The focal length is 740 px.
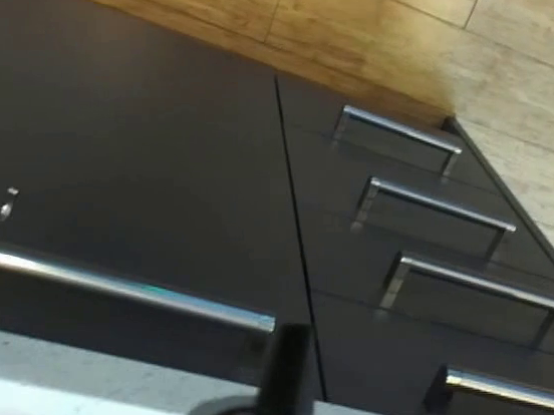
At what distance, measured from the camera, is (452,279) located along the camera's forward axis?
0.630 metres

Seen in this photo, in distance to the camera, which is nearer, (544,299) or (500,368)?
(500,368)

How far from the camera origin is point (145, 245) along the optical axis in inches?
20.62

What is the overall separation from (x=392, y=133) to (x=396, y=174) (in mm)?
151

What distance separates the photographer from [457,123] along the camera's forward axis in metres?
1.344

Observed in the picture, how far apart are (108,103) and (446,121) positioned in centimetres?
75.7

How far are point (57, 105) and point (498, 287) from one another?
0.437m

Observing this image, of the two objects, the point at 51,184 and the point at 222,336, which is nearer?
the point at 222,336

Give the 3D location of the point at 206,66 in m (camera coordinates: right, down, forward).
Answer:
(-0.096, -0.197, 1.078)

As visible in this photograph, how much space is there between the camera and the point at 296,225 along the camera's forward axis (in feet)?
2.175

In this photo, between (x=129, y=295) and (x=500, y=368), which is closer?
(x=129, y=295)

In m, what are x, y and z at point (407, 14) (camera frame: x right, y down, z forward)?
(0.228, -0.332, 1.284)

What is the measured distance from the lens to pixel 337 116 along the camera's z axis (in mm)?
1080

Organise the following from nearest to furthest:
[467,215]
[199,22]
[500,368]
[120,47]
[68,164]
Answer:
[500,368] < [68,164] < [467,215] < [120,47] < [199,22]

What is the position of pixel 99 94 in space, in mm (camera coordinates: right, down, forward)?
(-178, -114, 796)

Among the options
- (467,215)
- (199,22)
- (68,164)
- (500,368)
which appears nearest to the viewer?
(500,368)

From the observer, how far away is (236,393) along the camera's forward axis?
0.402m

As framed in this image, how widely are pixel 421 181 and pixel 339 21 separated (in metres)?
0.447

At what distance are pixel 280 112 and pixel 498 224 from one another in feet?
1.121

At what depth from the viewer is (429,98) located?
135.0 centimetres

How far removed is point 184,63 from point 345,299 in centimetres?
57.5

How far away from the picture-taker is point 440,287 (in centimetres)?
64.4

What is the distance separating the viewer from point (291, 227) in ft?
2.138
